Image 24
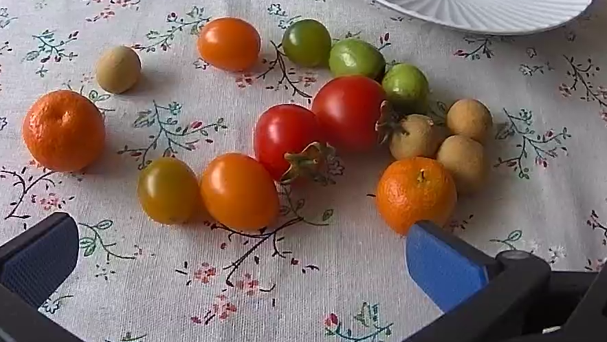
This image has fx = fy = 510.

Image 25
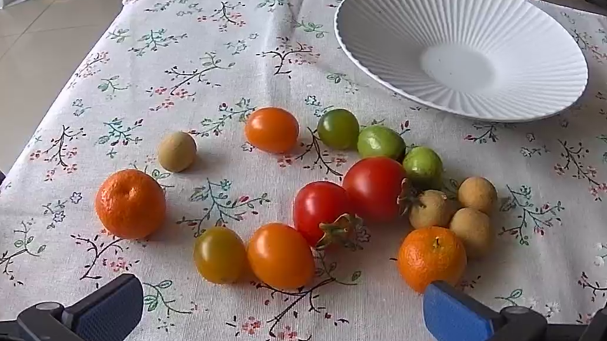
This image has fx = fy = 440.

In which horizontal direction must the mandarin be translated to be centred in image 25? Left.
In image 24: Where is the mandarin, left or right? Right.
